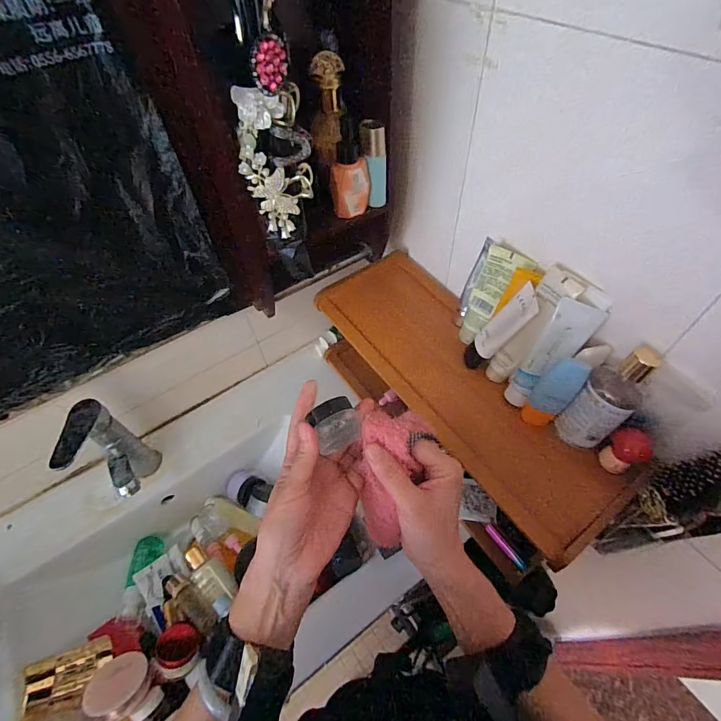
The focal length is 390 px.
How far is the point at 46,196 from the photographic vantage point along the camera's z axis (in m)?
0.40

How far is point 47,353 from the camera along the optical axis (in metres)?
0.50

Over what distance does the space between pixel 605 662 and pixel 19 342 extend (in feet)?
4.75

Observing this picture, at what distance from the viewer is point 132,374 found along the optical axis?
594 mm

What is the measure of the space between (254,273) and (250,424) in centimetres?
32.5

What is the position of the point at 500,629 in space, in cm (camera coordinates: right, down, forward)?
(11.1, 21.3, 30.9)

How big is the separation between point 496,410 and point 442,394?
0.236 ft

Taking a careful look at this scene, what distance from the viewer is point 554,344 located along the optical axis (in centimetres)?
45.5

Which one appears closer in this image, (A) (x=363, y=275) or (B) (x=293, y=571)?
(B) (x=293, y=571)

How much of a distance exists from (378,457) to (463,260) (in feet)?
1.21

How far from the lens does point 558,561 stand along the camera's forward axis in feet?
1.36

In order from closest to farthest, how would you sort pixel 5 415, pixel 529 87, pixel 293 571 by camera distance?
pixel 293 571, pixel 529 87, pixel 5 415

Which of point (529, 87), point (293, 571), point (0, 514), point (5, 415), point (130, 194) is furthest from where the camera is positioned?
point (0, 514)

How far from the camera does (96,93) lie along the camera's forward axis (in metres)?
0.37

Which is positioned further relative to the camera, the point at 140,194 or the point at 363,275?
the point at 363,275

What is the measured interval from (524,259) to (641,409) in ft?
0.70

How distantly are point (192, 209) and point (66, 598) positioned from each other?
0.59 meters

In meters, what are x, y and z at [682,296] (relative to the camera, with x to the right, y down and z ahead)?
(0.297, -0.059, 0.361)

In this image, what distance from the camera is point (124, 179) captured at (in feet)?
1.40

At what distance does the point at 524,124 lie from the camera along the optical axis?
16.11 inches

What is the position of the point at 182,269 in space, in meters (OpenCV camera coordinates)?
(-0.241, -0.124, 0.530)

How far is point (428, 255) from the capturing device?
64.3cm

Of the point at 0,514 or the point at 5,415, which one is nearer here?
the point at 5,415
